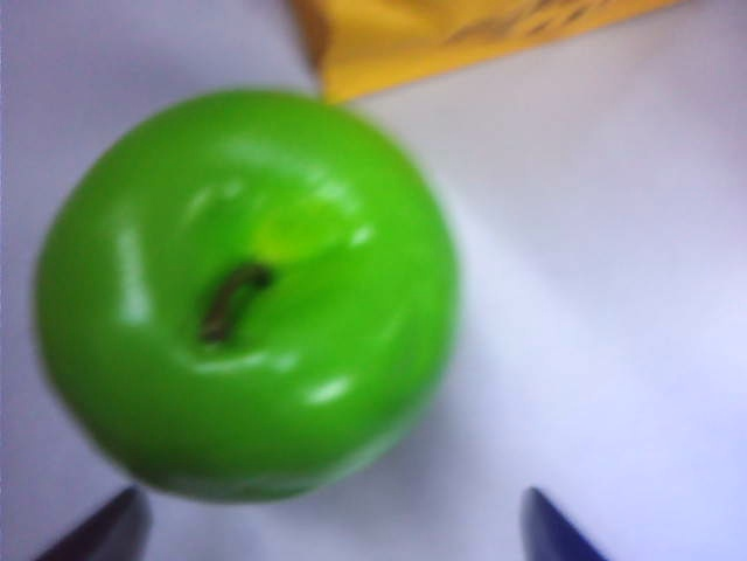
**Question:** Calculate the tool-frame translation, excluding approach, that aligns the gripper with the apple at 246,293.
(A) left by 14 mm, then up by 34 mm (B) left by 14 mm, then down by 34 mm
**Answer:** A

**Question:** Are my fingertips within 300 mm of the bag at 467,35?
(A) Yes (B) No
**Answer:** A

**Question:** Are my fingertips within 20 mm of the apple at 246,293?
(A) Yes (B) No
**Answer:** B

